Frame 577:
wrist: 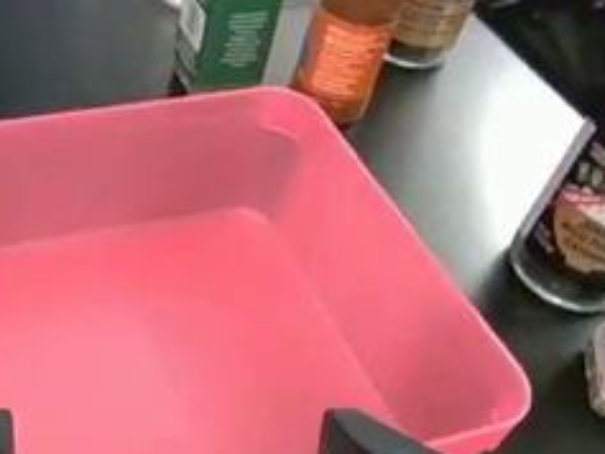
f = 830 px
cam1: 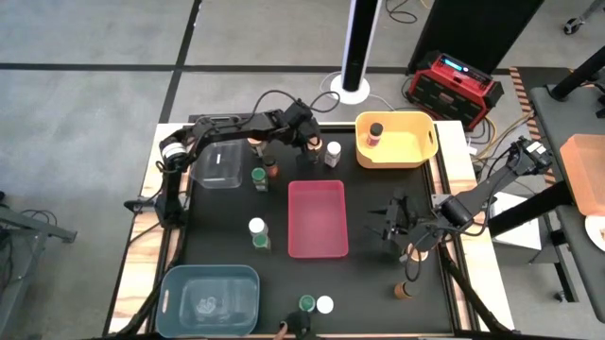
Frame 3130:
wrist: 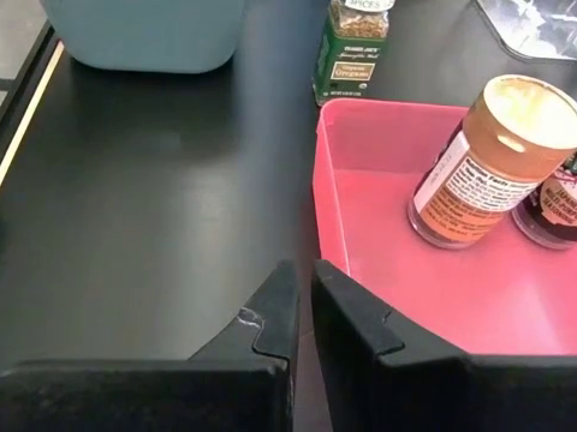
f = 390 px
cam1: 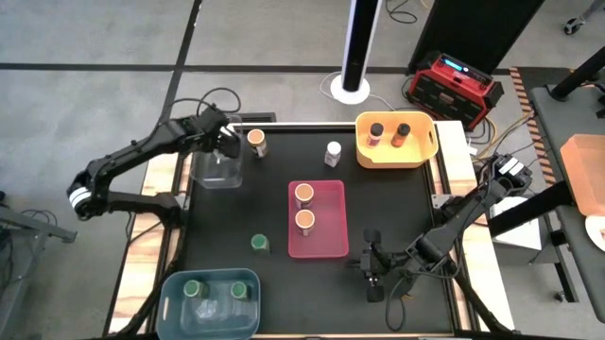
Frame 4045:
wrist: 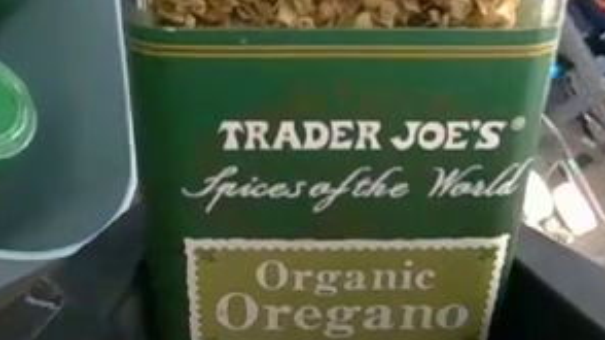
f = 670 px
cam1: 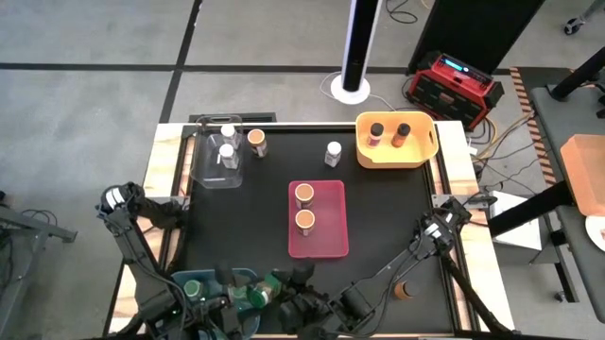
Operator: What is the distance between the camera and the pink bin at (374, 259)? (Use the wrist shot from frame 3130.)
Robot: 11.0 in
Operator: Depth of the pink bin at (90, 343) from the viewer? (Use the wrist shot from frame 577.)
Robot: 13.4 in
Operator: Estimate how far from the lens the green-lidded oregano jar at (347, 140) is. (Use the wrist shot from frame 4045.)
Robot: 2.6 in
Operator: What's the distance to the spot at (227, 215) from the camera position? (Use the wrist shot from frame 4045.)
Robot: 2.8 in
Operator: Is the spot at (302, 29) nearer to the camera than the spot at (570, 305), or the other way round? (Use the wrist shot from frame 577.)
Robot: the spot at (570, 305)
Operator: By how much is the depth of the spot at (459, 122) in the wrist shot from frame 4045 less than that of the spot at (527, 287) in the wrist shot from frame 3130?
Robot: 8.6 in
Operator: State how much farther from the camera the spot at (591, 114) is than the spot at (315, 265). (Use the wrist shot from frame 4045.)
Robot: 138.8 in
